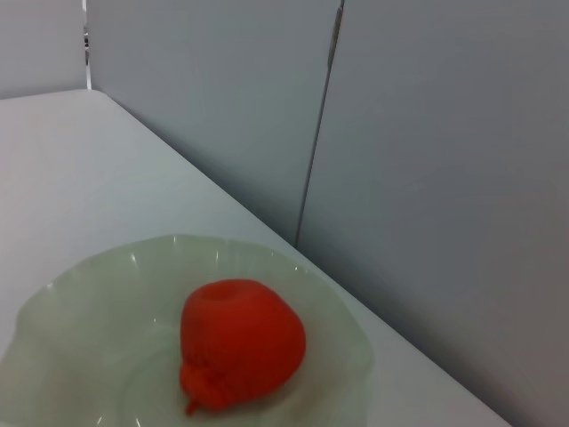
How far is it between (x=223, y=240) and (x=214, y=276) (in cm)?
2.9

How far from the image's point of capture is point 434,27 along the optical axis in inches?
14.66

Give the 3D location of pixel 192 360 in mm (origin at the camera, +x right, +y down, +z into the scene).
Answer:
(-62, 92, 341)

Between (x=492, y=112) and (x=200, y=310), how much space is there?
0.230 m

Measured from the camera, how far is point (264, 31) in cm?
49.7

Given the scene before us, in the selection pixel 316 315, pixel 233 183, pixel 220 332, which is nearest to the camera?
pixel 220 332

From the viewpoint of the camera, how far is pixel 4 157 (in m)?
0.570

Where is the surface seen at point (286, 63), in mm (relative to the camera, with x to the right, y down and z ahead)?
(-3, -137, 489)

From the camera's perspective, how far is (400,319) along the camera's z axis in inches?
18.88

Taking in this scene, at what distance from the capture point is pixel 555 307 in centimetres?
37.0

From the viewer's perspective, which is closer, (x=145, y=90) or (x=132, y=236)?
(x=132, y=236)

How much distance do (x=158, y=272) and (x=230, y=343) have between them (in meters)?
0.103

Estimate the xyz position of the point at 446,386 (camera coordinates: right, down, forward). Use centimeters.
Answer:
(11.7, 12.8, 40.6)

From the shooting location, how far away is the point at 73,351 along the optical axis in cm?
35.6

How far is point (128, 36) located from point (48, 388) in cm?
45.7

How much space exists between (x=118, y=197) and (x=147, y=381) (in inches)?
9.30

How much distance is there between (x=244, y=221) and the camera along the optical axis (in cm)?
53.8

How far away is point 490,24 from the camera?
0.342m

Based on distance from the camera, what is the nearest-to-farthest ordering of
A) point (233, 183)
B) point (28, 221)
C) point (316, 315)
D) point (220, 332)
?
point (220, 332)
point (316, 315)
point (28, 221)
point (233, 183)

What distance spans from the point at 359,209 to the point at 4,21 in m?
0.499

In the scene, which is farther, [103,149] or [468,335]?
[103,149]

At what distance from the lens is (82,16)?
71.1cm

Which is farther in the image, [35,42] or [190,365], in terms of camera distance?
[35,42]
